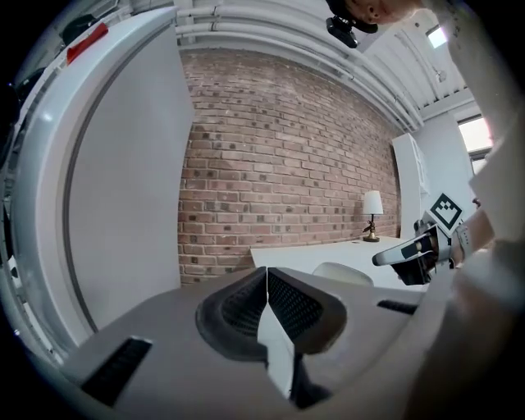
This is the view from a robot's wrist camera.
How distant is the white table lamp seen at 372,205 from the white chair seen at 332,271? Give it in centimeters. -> About 76.2cm.
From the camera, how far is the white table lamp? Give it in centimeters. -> About 72.7cm.
